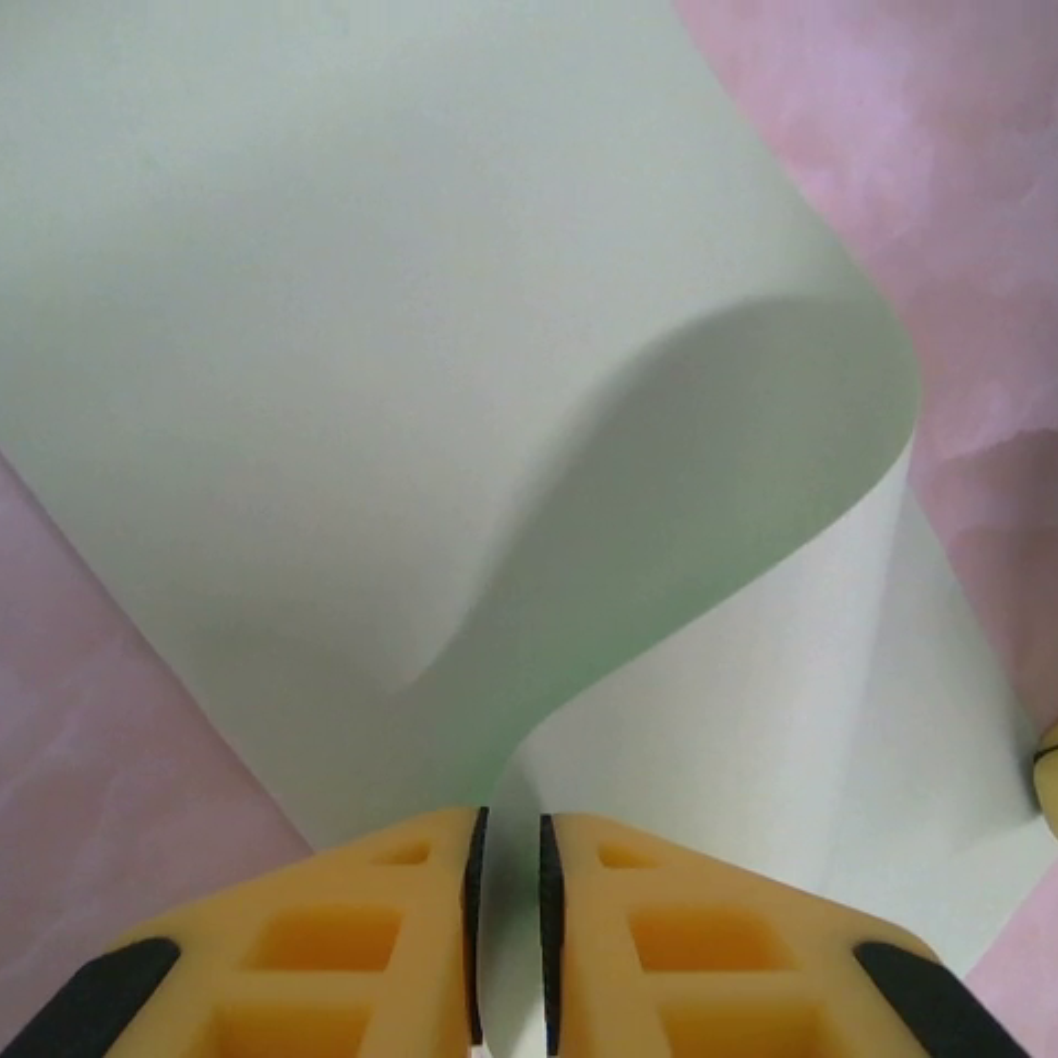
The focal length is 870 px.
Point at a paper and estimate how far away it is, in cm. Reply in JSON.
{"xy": [433, 364], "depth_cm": 10.4}
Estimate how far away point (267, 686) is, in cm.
9.8
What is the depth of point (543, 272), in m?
0.108
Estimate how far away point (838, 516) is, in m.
0.126
